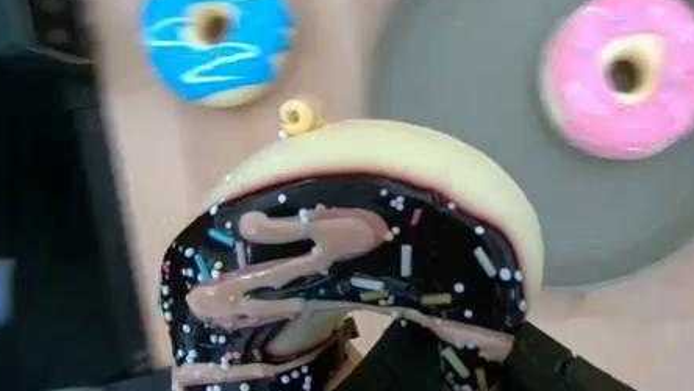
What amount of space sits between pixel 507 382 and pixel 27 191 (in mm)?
347

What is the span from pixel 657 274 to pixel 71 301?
0.346 m

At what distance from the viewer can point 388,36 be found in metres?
0.280

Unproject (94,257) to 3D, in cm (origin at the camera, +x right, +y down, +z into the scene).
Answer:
(-15.3, 3.8, 32.7)

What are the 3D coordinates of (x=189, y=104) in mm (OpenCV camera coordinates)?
(-91, -53, 313)

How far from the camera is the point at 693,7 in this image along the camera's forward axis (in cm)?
24.8

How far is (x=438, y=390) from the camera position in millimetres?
65

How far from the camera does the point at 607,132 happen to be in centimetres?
23.2

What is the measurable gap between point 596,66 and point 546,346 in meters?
0.199

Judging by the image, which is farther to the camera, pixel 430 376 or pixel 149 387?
pixel 149 387

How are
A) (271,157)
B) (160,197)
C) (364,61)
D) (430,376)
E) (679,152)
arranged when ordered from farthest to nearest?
(160,197) → (364,61) → (679,152) → (271,157) → (430,376)

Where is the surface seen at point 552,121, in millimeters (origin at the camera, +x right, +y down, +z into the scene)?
(108, -39, 256)

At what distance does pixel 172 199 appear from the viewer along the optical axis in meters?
0.315

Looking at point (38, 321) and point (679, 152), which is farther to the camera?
point (38, 321)

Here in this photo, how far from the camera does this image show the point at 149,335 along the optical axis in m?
0.318

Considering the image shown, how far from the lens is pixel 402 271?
80 mm

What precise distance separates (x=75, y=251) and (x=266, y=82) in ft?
0.530

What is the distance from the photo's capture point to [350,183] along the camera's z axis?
3.14 inches

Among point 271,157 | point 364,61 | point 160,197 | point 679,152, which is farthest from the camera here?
point 160,197

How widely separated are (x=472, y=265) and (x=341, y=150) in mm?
28

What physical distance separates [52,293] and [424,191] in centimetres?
32.7

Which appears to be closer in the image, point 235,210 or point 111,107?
point 235,210

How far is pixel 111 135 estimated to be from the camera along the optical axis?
0.325 meters
